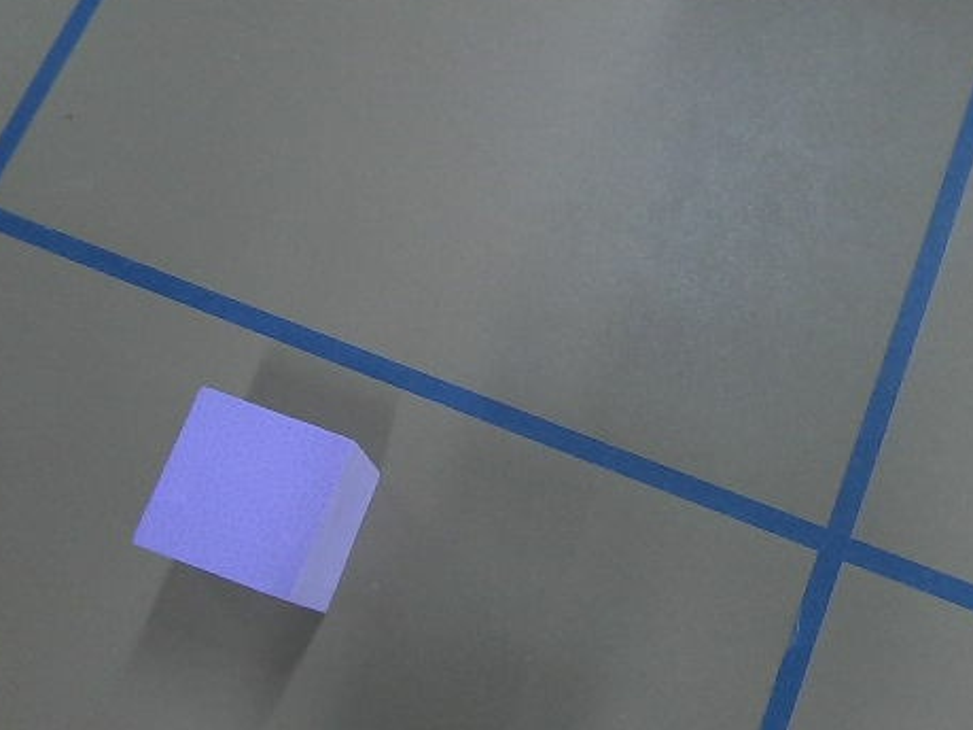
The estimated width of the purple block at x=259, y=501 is 8cm.
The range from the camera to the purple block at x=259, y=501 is 35cm.
